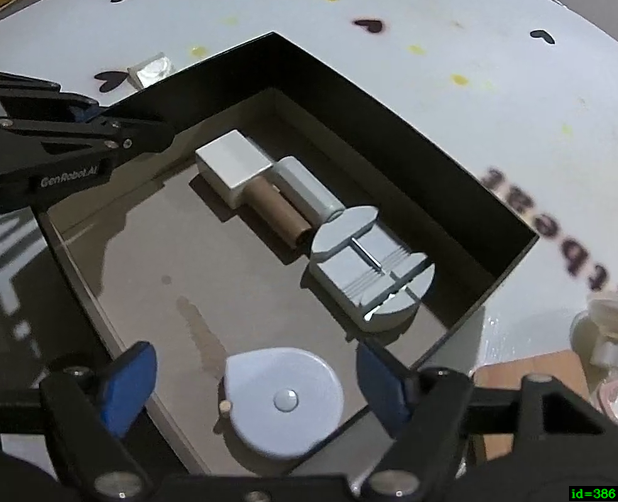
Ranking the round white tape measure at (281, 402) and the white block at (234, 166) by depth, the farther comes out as the white block.
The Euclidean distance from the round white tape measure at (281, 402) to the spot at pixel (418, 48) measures 327 millimetres.
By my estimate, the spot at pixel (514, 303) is 256 millimetres from the camera.
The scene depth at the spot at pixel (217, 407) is 215 millimetres.
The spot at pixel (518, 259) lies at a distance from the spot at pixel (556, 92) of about 271 millimetres.
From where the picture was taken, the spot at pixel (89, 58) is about 355 millimetres away.
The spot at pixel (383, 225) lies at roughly 256 millimetres from the camera.
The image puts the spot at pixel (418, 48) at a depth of 385 millimetres.
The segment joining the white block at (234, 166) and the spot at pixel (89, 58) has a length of 211 millimetres.
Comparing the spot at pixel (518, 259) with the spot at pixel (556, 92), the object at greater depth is the spot at pixel (556, 92).
